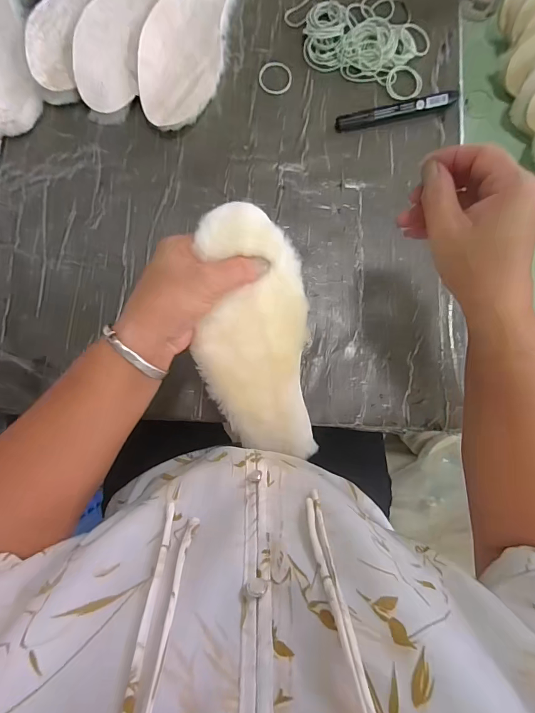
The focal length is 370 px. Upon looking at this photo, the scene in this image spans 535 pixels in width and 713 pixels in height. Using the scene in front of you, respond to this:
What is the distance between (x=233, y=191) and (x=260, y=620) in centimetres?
42.4

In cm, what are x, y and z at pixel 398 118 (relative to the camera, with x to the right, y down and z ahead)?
(15.6, -28.4, 44.1)

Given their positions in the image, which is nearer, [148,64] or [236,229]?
[236,229]

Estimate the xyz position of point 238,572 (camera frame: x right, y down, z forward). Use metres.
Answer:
(-0.018, 0.133, 0.227)

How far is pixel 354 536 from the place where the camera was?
0.24 metres

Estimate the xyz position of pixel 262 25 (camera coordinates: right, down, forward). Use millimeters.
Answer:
(-6, -417, 464)

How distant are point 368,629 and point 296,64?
22.54 inches

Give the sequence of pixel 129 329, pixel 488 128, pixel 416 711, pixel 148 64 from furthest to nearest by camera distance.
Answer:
pixel 488 128
pixel 148 64
pixel 129 329
pixel 416 711

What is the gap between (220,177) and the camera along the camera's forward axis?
0.45m

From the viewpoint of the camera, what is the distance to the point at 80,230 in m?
0.44

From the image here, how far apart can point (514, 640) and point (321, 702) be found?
0.11 metres

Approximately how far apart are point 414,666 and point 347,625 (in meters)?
0.03

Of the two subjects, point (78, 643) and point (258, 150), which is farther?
point (258, 150)

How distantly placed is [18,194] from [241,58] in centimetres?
32.2

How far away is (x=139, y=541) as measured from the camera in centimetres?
23.6

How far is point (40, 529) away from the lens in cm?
26.4

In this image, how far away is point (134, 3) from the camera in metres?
0.45

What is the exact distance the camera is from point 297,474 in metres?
0.30

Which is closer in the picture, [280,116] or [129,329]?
[129,329]

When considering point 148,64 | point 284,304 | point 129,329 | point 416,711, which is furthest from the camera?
point 148,64

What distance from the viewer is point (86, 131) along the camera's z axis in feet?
1.48

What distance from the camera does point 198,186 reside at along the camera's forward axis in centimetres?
44.8

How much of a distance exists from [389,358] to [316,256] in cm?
14.6
